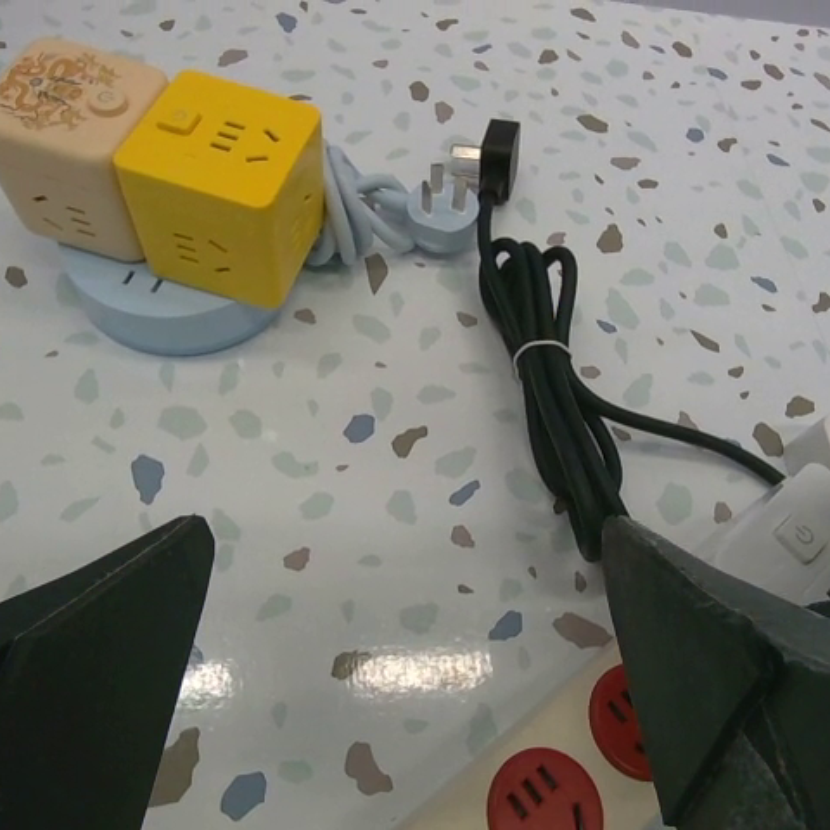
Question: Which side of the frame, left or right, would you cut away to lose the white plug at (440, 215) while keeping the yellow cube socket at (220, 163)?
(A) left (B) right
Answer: (B) right

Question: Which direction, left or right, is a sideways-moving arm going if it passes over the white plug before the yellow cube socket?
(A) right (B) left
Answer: (B) left

